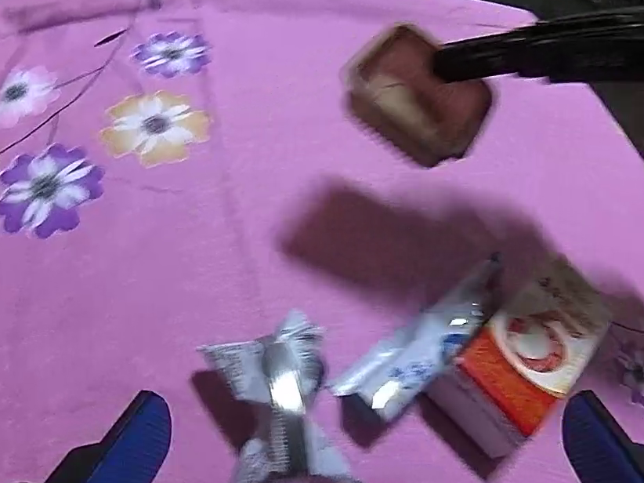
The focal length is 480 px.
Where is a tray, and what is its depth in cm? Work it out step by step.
Position in the image: (409, 103)
Opposite edges: (359, 52), (474, 142)
Span in the image = sqrt((474 - 359)^2 + (142 - 52)^2) = 146 px
Actual span ≈ 7.3 cm
Depth = focal length * actual span / span in the image = 480 * 7.3 / 146 = 24.0 cm
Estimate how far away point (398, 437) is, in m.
0.22
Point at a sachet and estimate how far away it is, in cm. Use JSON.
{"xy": [417, 354], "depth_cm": 21.9}
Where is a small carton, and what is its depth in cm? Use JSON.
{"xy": [519, 370], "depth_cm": 21.5}
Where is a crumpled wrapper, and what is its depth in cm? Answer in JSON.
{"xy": [284, 417], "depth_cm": 17.0}
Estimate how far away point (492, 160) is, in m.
0.36
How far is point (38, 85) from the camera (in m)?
0.28
